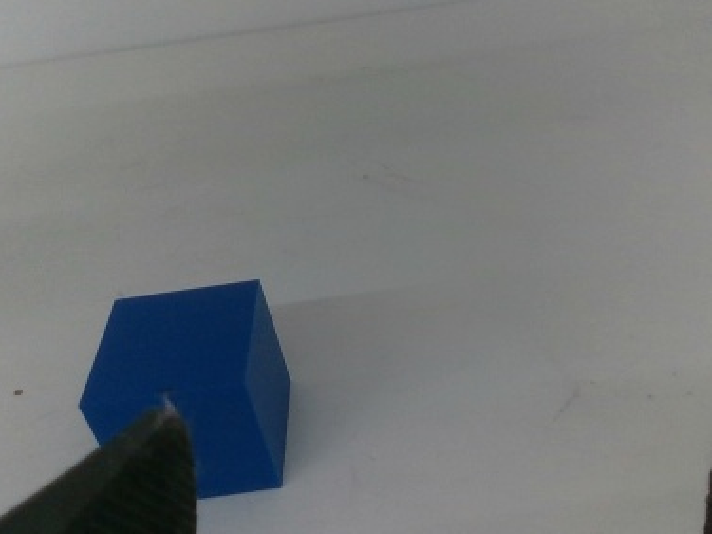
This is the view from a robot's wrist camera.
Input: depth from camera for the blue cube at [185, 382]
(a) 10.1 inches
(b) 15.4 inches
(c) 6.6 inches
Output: (a)
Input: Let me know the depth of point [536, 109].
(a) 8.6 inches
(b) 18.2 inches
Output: (b)
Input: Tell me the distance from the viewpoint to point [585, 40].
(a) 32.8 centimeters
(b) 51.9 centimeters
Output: (b)
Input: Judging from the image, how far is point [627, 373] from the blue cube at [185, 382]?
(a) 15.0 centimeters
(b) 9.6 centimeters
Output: (a)
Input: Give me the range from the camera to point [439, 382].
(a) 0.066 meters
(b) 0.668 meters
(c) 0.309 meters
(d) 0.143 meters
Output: (c)
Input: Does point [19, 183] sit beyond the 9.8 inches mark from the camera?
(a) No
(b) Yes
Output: (b)
